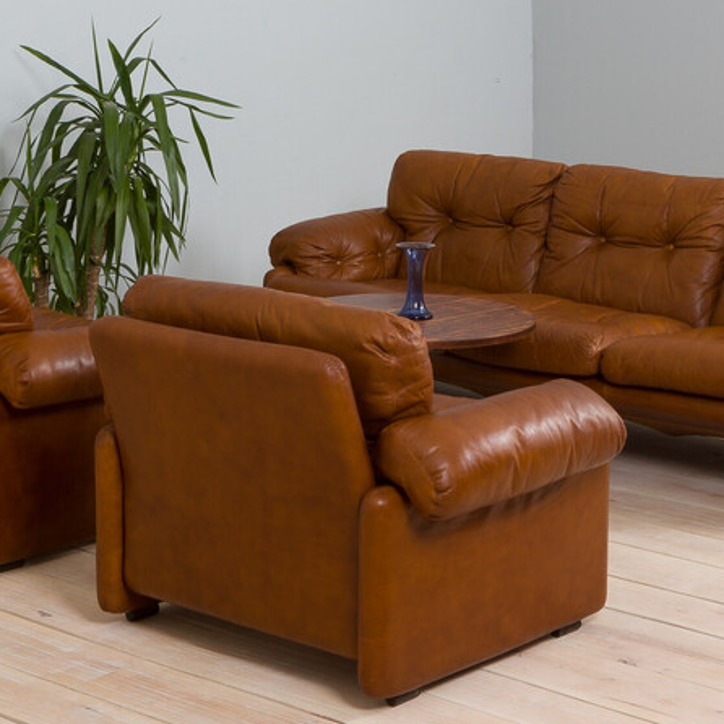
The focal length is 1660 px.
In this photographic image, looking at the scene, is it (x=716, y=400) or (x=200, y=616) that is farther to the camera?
(x=716, y=400)

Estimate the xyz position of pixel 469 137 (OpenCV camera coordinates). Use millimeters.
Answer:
(526, -1095, 8051)

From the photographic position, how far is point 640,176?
582 centimetres

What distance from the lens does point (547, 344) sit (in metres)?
5.13

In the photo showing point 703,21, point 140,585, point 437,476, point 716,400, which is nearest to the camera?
point 437,476

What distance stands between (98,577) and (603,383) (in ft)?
5.88

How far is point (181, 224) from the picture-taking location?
584cm

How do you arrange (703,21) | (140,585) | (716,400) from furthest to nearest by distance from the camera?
(703,21)
(716,400)
(140,585)

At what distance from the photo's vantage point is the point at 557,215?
19.5 feet

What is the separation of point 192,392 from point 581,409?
85cm

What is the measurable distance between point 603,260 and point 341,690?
8.42 ft

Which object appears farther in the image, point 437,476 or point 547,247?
point 547,247

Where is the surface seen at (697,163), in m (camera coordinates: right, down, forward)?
(1.57, -0.93, 7.73)

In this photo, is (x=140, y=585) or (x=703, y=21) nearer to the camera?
(x=140, y=585)

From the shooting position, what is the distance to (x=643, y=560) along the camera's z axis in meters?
4.41

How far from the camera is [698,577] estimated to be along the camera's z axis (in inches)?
169

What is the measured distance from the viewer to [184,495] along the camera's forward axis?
12.3ft

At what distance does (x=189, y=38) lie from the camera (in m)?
6.63

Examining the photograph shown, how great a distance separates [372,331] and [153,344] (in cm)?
54

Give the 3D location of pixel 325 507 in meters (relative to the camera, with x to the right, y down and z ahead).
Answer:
(-0.08, 0.30, 3.47)

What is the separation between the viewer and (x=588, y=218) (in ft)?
19.2

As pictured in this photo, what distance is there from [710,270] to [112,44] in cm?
225

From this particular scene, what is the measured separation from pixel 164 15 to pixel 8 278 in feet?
8.30
